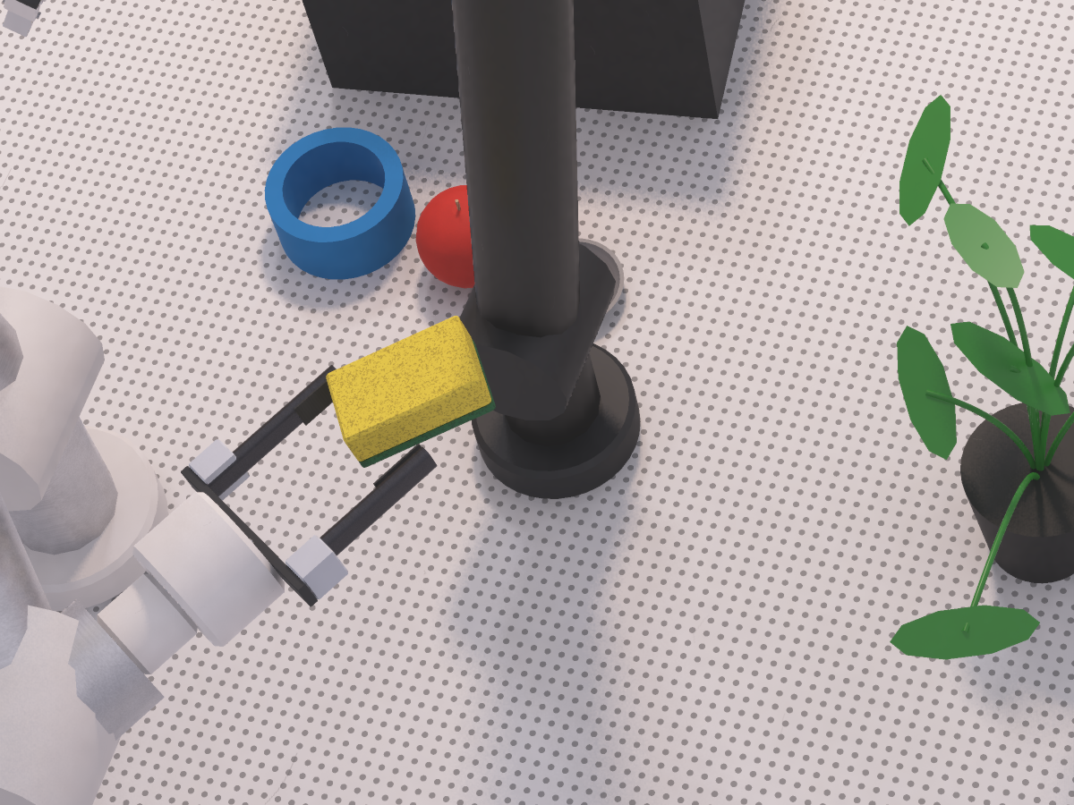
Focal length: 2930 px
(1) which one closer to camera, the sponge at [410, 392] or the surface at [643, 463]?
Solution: the sponge at [410, 392]
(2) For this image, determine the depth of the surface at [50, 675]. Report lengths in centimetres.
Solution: 168 centimetres
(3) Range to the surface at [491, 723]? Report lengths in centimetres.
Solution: 193 centimetres
